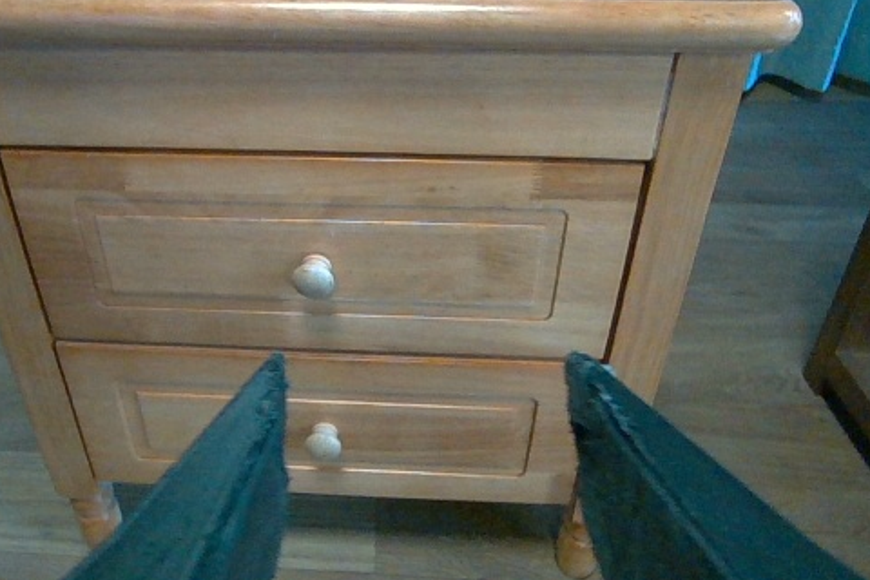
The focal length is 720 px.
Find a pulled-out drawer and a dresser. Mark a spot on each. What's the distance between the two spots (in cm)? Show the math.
Pulled-out drawer: pixel (446, 256), depth ≈ 42.9 cm
Dresser: pixel (240, 127), depth ≈ 39.3 cm
Offset across the image ≈ 13.7 cm
Depth offset = 42.9 - 39.3 = 3.6 cm
Straight-line distance = sqrt(offset across the image^2 + depth offset^2) = sqrt(13.7^2 + 3.6^2) = 14.2 cm
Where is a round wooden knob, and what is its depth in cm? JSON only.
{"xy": [312, 278], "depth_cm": 42.2}
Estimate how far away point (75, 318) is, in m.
0.478
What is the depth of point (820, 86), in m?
1.381
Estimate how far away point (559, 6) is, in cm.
33.9
